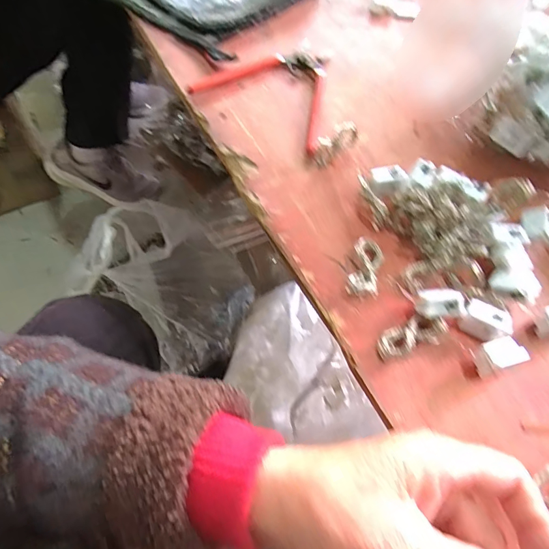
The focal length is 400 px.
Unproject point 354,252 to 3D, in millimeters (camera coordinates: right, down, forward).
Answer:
(59, -17, 295)

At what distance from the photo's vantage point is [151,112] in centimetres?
112.4

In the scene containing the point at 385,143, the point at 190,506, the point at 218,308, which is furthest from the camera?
the point at 218,308

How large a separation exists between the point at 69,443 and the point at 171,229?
0.500 meters

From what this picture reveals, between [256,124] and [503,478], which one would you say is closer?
[503,478]

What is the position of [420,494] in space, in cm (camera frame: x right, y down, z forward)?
(6.2, 9.4, 17.0)

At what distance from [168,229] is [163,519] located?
21.11 inches

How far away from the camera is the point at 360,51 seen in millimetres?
426

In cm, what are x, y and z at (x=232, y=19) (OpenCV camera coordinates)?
(-4.5, -27.4, 42.8)

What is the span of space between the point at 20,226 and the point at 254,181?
0.855 meters

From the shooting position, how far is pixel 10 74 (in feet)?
2.414

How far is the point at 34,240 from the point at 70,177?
0.595 ft

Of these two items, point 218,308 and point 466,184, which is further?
point 218,308

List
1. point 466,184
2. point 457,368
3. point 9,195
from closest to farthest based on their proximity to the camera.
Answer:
1. point 457,368
2. point 466,184
3. point 9,195

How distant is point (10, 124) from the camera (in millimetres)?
830

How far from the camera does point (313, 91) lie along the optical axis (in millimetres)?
386

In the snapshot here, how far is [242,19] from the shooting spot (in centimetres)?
43.4

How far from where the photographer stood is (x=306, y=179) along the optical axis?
1.090ft

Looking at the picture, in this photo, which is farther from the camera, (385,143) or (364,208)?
(385,143)

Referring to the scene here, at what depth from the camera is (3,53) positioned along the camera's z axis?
2.317 feet

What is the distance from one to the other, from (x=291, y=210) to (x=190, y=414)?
0.176 metres

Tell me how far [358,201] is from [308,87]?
0.473 feet

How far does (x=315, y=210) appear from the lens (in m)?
0.314
